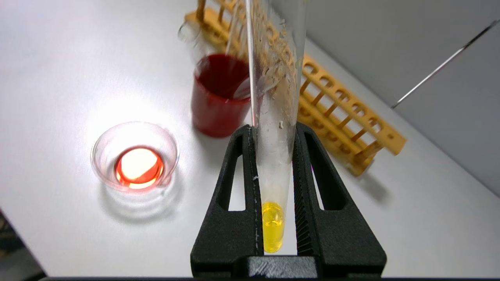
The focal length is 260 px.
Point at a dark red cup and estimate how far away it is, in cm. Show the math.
Pixel: (221, 72)
Opposite edges: (220, 54), (220, 137)
Size in pixels = 137 - 54 = 83 px
True size ≈ 10.8 cm
Depth = focal length · true size / size in pixels = 260 · 10.8 / 83 = 33.8 cm
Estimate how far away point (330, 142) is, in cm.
40.4
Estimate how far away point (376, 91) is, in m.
0.531
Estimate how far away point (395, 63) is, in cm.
47.9
